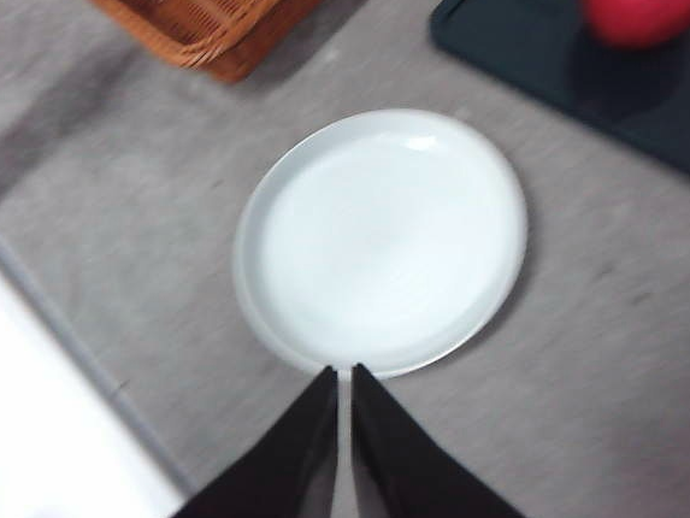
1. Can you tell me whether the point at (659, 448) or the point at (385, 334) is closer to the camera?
The point at (659, 448).
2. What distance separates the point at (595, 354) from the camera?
30.6 centimetres.
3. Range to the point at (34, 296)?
42.1 centimetres.
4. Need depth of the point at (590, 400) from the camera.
29.8 centimetres.
